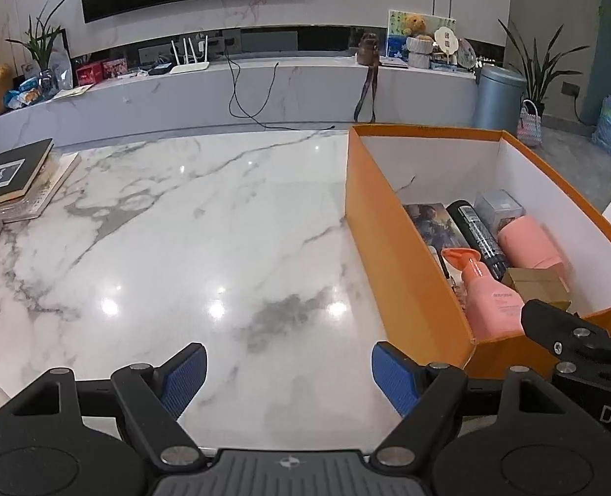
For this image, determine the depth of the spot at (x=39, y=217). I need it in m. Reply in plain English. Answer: The camera sees the spot at (x=39, y=217) at a depth of 0.472 metres.
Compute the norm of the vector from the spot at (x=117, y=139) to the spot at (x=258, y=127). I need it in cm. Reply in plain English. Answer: Measured in 3D, the distance from the spot at (x=117, y=139) to the spot at (x=258, y=127) is 78.3 centimetres.
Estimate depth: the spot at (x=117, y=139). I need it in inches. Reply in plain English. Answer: The spot at (x=117, y=139) appears at a camera distance of 69.0 inches.
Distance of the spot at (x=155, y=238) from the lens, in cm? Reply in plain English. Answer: From the lens, the spot at (x=155, y=238) is about 42.3 centimetres away.
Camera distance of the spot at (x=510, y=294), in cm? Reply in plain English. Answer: Seen from the camera, the spot at (x=510, y=294) lies at a depth of 24.9 centimetres.
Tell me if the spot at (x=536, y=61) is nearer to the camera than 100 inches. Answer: yep
